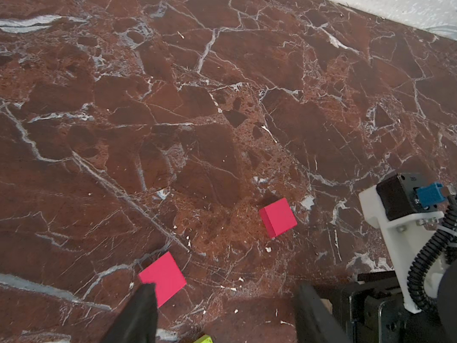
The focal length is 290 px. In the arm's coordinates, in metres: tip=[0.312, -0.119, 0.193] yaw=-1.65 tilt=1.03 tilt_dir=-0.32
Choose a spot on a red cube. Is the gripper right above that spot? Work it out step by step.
Red cube: pixel (163, 273)
Where the gripper would land: (145, 310)
Gap right in the picture ≈ 0.010 m
Gap up in the picture ≈ 0.026 m
Picture right, in the arm's axes = (cos(yaw), sin(yaw)) = (cos(-1.65), sin(-1.65)) = (-0.079, -0.997)
Picture up, in the arm's axes = (-sin(yaw), cos(yaw)) = (0.997, -0.079)
Move = gap right × picture right + gap up × picture up = 0.010 × (-0.079, -0.997) + 0.026 × (0.997, -0.079) = (0.025, -0.012) m
Target = tip + move = (0.312, -0.119) + (0.025, -0.012) = (0.337, -0.131) m
Length of the move = √(0.025² + (-0.012)²) = 0.028 m
Lined up (within 0.02 m)? 0.028 ≥ 0.02, so no
